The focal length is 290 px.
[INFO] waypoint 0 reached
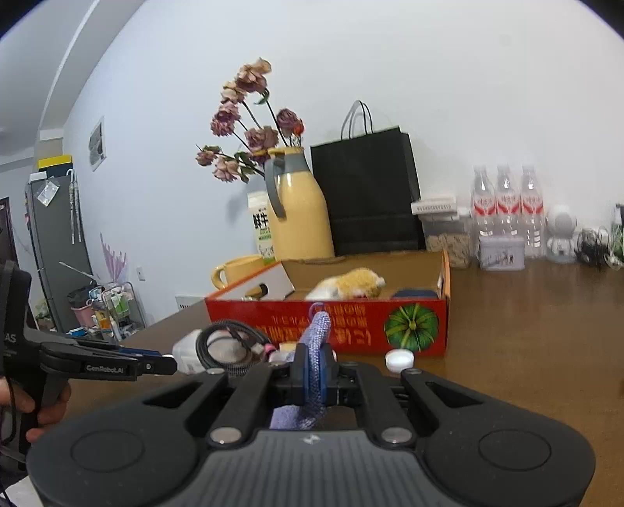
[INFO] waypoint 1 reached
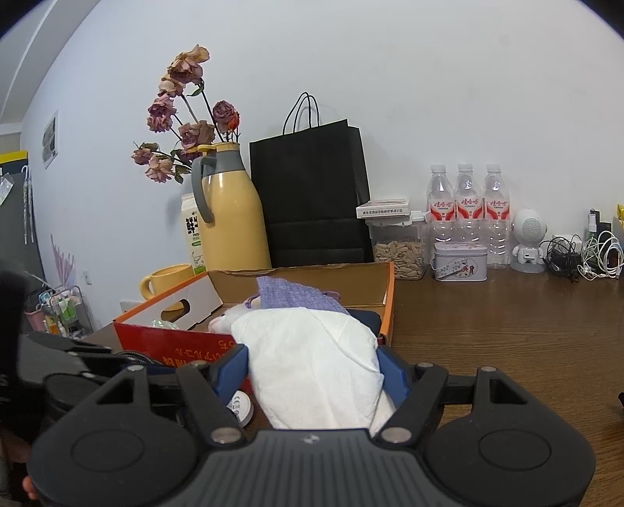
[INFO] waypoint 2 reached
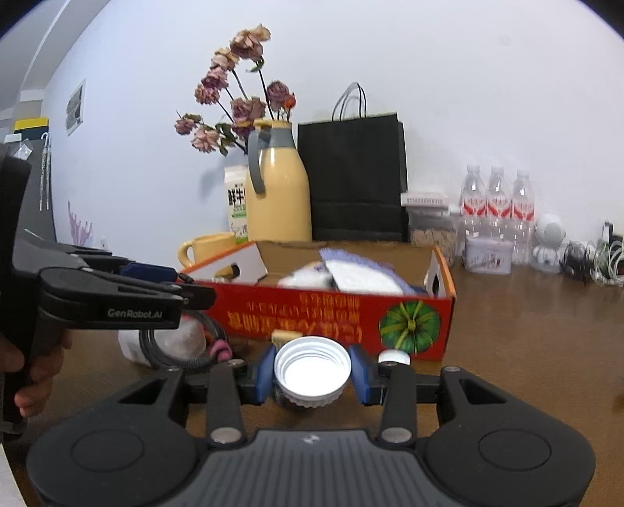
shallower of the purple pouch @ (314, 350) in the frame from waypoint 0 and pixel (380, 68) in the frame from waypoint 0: the purple pouch @ (314, 350) in the frame from waypoint 0
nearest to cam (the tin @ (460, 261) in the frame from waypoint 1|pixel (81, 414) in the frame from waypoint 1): pixel (81, 414) in the frame from waypoint 1
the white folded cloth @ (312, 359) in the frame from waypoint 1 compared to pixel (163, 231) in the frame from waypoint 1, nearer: the white folded cloth @ (312, 359) in the frame from waypoint 1
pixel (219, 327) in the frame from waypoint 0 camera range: 32 centimetres
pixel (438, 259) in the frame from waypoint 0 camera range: 46 centimetres
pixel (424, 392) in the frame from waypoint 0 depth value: 7 centimetres
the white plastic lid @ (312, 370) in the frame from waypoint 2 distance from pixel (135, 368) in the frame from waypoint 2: 24 centimetres
